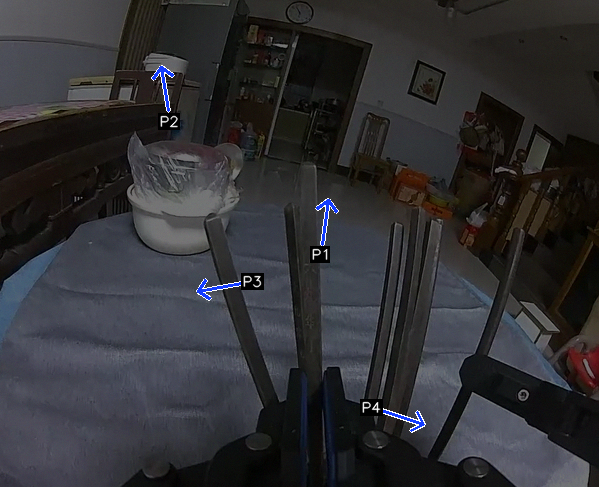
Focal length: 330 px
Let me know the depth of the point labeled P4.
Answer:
28.1 cm
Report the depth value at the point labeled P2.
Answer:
189.7 cm
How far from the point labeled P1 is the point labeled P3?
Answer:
300.0 cm
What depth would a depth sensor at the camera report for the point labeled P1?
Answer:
333.1 cm
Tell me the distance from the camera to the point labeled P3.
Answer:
40.6 cm
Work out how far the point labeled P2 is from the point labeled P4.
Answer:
242.4 cm
